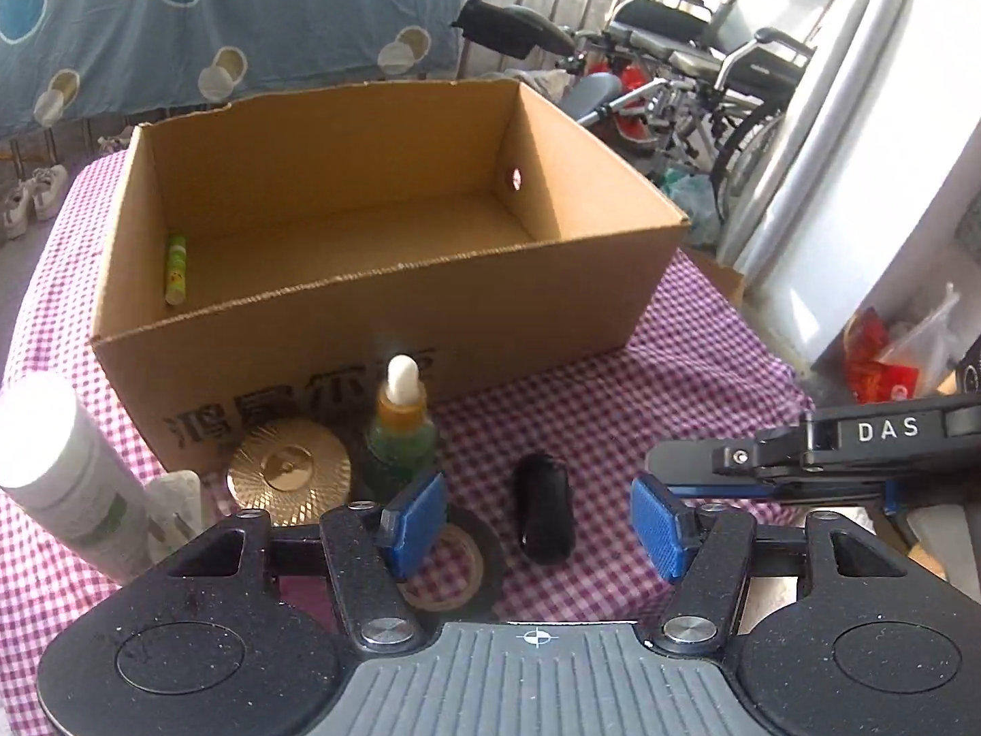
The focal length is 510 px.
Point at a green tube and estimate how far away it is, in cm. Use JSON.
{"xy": [175, 269], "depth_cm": 26.7}
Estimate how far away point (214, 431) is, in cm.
18.9
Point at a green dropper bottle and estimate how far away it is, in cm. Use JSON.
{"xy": [400, 432], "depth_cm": 18.7}
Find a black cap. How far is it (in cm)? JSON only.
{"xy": [543, 508], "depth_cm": 22.5}
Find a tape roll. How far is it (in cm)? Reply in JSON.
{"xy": [450, 565], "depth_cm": 20.8}
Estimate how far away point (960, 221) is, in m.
0.952
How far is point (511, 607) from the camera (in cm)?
20.9
